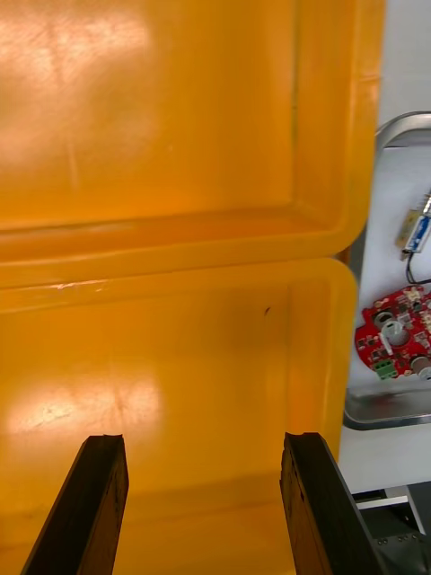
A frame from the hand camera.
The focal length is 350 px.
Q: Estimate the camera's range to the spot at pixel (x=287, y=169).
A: Approximately 25.3 cm.
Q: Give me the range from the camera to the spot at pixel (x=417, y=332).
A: Approximately 30.0 cm.
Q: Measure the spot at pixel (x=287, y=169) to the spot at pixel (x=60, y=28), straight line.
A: Approximately 16.7 cm.
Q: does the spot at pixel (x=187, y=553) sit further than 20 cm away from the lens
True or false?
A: True.
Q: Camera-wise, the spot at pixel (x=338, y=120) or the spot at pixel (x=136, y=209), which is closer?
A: The spot at pixel (x=338, y=120).
